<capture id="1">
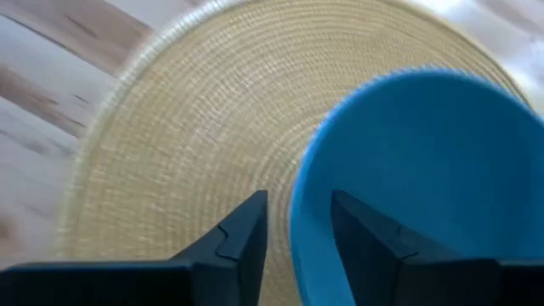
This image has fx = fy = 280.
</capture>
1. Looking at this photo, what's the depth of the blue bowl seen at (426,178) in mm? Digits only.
146
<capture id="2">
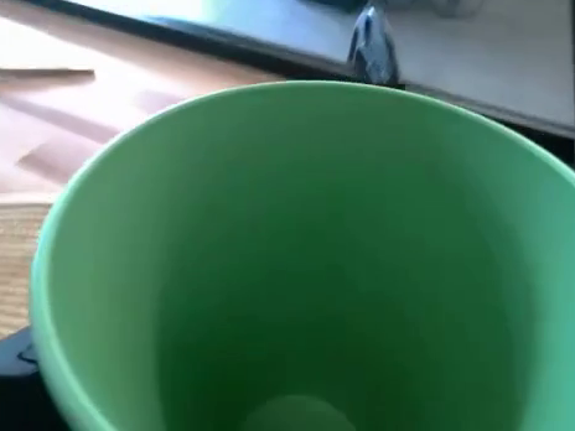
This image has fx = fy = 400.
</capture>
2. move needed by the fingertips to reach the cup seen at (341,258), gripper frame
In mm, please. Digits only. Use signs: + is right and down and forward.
(8, -5, 3)
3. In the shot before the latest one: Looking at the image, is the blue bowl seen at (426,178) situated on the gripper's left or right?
right
